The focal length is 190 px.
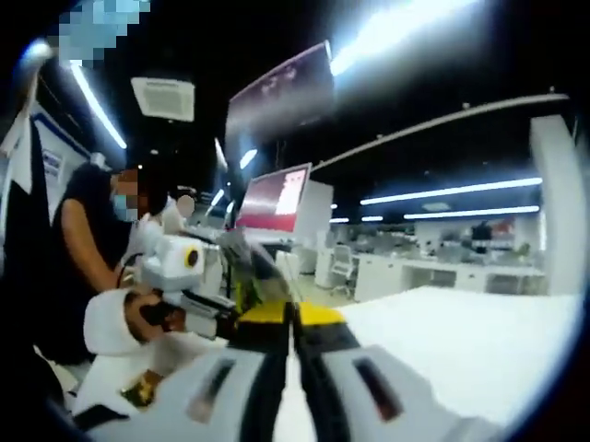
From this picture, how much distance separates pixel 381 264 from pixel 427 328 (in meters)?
2.275

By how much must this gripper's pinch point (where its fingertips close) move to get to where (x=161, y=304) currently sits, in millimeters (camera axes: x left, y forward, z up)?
(152, 29, -37)

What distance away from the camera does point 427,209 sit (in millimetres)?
4540

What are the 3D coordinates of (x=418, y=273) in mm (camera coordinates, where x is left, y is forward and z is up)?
(-1791, 2259, -783)

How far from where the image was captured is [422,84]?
1.438 metres

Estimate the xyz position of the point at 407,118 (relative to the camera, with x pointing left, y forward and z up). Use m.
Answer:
(-1.616, 2.112, 1.417)

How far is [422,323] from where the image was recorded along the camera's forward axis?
35.1 centimetres

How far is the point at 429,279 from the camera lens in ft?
7.670

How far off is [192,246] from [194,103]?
2.670m

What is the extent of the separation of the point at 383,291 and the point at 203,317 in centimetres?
262.1

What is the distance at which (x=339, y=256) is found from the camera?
10.948 ft

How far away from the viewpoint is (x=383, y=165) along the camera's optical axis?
12.029 ft

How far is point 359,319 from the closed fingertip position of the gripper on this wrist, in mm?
385

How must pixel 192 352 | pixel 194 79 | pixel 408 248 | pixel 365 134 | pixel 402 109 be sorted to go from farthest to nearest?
pixel 408 248, pixel 365 134, pixel 402 109, pixel 194 79, pixel 192 352

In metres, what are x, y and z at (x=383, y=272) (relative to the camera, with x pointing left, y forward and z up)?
(-1.204, 2.335, -0.725)

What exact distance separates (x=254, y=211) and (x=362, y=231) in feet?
15.567

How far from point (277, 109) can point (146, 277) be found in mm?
660

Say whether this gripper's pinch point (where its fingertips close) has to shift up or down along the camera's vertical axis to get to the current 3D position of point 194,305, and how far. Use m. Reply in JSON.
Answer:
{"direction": "down", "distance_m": 0.038}

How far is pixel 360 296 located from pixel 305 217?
2.528 metres

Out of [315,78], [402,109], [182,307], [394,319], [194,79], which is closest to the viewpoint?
[182,307]

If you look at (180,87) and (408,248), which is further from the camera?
(408,248)

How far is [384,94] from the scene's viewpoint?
1847 mm

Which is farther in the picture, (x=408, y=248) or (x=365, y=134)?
(x=408, y=248)

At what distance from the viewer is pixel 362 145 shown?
310.5cm

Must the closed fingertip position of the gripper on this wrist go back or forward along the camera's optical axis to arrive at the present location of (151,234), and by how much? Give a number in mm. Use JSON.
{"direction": "forward", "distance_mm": 50}

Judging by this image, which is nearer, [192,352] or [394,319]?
[192,352]

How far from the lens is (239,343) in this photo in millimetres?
63
